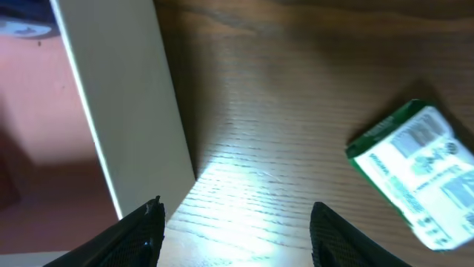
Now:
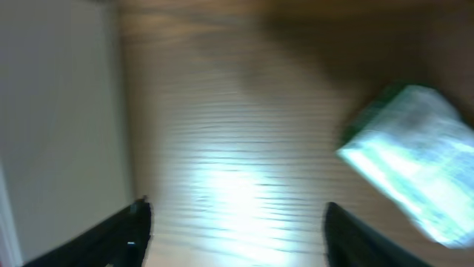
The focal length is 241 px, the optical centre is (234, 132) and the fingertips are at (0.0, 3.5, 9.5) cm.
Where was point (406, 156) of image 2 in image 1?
[411, 168]
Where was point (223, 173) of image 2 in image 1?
[236, 168]
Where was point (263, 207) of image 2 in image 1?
[268, 202]
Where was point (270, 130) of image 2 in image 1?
[286, 133]
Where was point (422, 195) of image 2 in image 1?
[420, 205]
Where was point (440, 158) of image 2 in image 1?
[442, 173]
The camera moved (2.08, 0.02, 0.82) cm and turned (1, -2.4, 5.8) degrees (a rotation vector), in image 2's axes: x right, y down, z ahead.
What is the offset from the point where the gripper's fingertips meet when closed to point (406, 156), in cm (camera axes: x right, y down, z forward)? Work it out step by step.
Same point in image 1: (411, 168)
Lens distortion: small
With the camera's turn undone = (411, 168) rotated by (-1, 2.4, -5.8) degrees = (431, 154)
Disparity in x = 431 - 406 = 25 px
Pixels from centre = 431 - 234 = 197 px
Depth = (focal length * move right - pixels from centre * move ahead) / disparity = (241 * 2.08 - 197 * 0.82) / 25 = (501.28 - 161.54) / 25 = 339.74 / 25 = 13.6 cm
Right of the camera = (x - centre x) * depth / focal length = (406 - 234) * 13.6 / 241 = 9.7 cm
Down from the camera = (y - centre y) * depth / focal length = (156 - 132) * 13.6 / 241 = 1.4 cm
Offset = (right, down, depth) - fingertips = (9.7, 1.4, 13.6) - (0.0, 3.5, 9.5) = (9.7, -2.1, 4.1) cm
If I closed now, would that point be between the fingertips? no
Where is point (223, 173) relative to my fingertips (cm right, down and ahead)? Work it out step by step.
Same point in image 1: (236, 168)
Lens distortion: small
With the camera's turn undone = (236, 168) rotated by (-1, 2.4, -5.8) degrees = (250, 171)
Disparity in x = 250 - 223 = 27 px
Pixels from centre = 250 - 234 = 16 px
Depth = (focal length * move right - pixels from centre * move ahead) / disparity = (241 * 2.08 - 16 * 0.82) / 27 = (501.28 - 13.12) / 27 = 488.16 / 27 = 18.1 cm
Right of the camera = (x - centre x) * depth / focal length = (223 - 234) * 18.1 / 241 = -0.8 cm
Down from the camera = (y - centre y) * depth / focal length = (173 - 132) * 18.1 / 241 = 3.1 cm
Offset = (right, down, depth) - fingertips = (-0.8, 3.1, 18.1) - (0.0, 3.5, 9.5) = (-0.8, -0.4, 8.6) cm
If I closed now, would that point be between the fingertips? no
